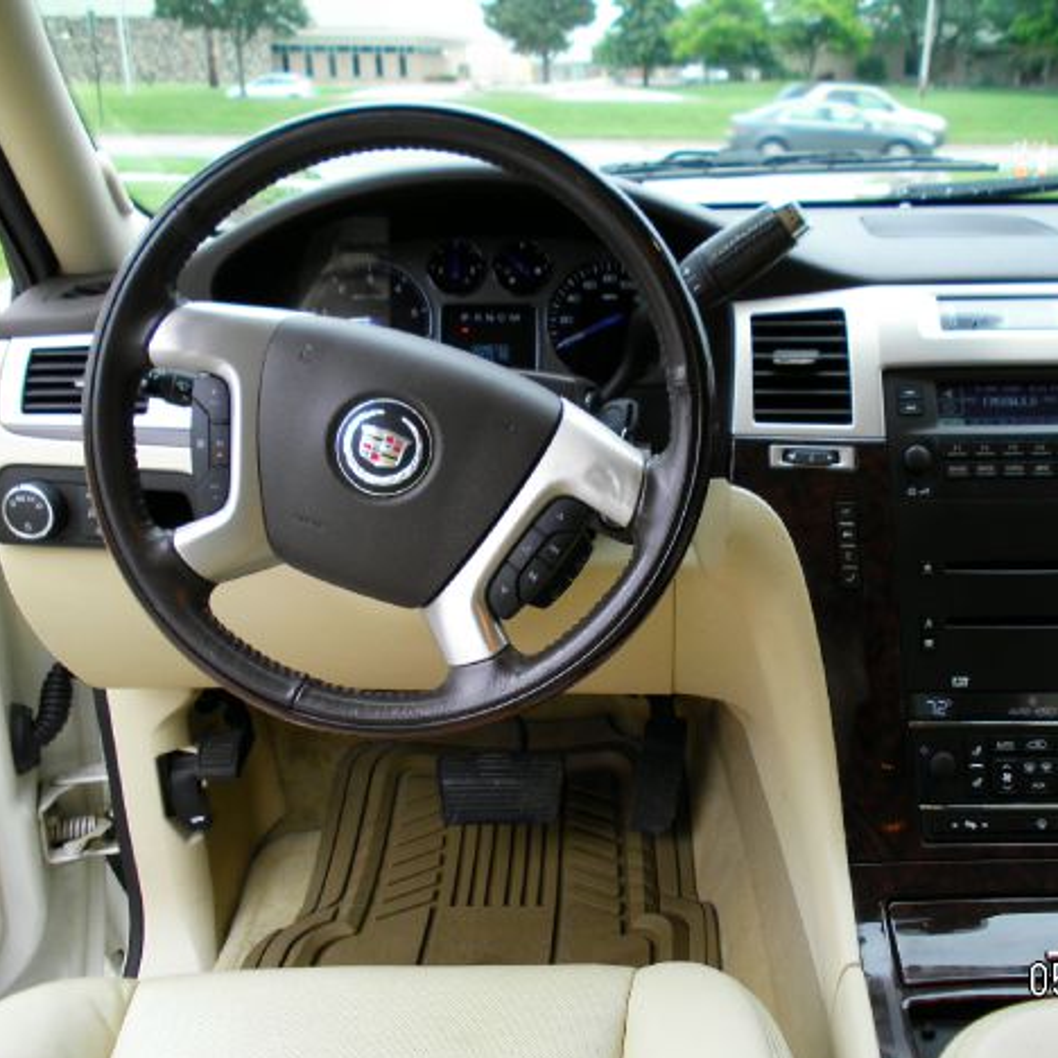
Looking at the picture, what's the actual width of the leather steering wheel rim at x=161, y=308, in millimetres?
About 423 mm.
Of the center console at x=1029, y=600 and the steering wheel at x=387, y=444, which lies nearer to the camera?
The steering wheel sits closer.
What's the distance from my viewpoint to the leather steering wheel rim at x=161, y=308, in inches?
Roughly 53.3 in from the viewpoint.
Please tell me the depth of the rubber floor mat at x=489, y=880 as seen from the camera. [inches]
Looks like 78.2 in.
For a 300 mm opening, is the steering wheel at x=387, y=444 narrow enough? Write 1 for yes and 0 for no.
0
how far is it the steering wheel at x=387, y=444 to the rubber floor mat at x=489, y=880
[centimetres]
It's about 76.0 cm.
